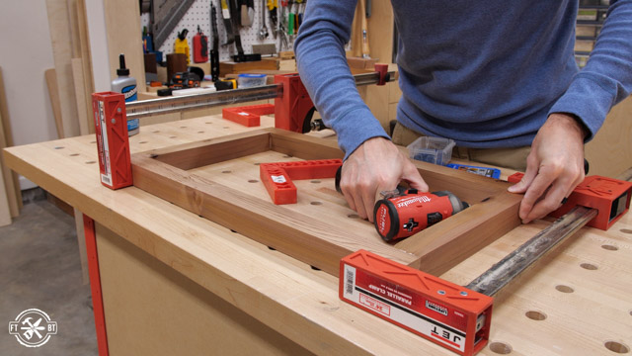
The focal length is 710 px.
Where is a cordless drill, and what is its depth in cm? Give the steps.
Location: (410, 210)
Opposite edges: (339, 192), (468, 206)
Size in pixels = √((468 − 339)² + (206 − 192)²) = 130 px
Actual size ≈ 18.1 cm
Depth = focal length × actual size / size in pixels = 710 × 18.1 / 130 = 98.9 cm
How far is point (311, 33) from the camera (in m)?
1.280
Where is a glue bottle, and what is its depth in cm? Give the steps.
Location: (126, 91)
Opposite edges: (119, 54), (134, 133)
Size in pixels = √((134 − 119)² + (133 − 54)²) = 80 px
Actual size ≈ 18.5 cm
Depth = focal length × actual size / size in pixels = 710 × 18.5 / 80 = 164.2 cm
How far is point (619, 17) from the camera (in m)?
1.148
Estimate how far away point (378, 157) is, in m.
1.064
